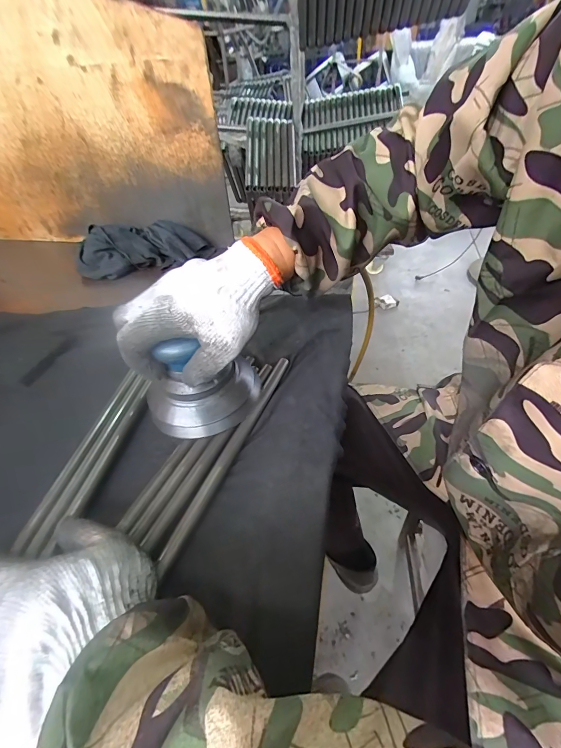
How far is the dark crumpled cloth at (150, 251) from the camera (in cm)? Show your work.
Opposite edges: (77, 258), (223, 249)
Real size ≈ 26.1 cm
Size in pixels = √((223 - 77)² + (258 - 249)²) = 146 px
Focal length ≈ 340 px
Distance = focal length × real size / size in pixels = 340 × 26.1 / 146 = 60.8 cm
